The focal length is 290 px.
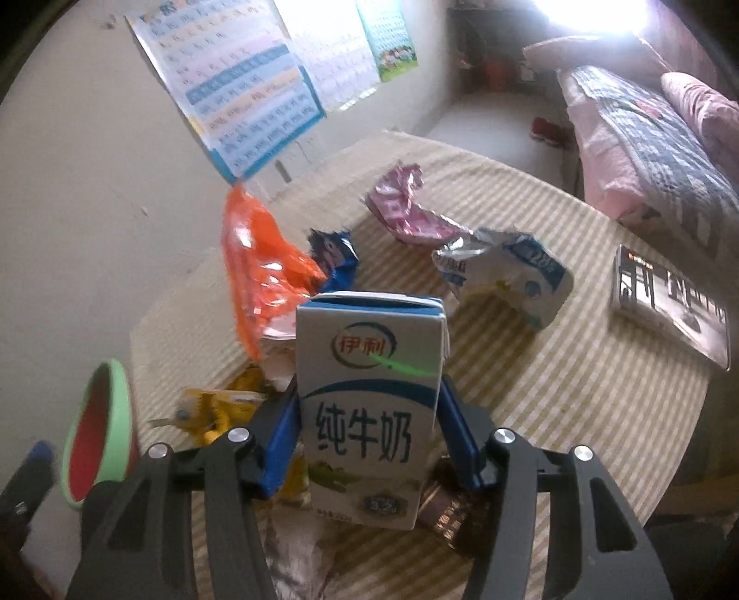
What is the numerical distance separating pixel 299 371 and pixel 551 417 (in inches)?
6.09

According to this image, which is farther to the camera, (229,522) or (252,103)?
(252,103)

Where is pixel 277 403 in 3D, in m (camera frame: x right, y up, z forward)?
(-0.033, -0.033, 0.093)

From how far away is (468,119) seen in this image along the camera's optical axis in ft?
4.253

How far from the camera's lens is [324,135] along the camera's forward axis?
0.761 metres

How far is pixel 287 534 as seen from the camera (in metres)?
0.107

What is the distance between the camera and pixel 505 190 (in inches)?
10.16

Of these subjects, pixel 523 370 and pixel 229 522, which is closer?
pixel 229 522

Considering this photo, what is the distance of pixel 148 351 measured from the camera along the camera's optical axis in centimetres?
28.8

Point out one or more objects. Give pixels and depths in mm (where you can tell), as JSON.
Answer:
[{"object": "pink wrapper", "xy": [407, 208], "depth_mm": 225}, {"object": "orange bag", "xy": [259, 268]}, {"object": "striped table", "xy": [578, 369], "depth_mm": 152}, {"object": "smartphone", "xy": [670, 300]}]

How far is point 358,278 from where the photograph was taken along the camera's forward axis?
0.247 metres

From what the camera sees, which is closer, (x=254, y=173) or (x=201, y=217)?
(x=201, y=217)

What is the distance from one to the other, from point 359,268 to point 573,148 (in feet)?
4.158

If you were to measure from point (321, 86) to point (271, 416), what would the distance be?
0.935 meters

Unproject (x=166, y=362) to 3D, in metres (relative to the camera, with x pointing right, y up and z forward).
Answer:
(-0.237, -0.059, 0.266)

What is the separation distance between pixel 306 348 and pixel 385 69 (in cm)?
126.5

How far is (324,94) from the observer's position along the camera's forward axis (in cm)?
68.5

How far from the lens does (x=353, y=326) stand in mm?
92
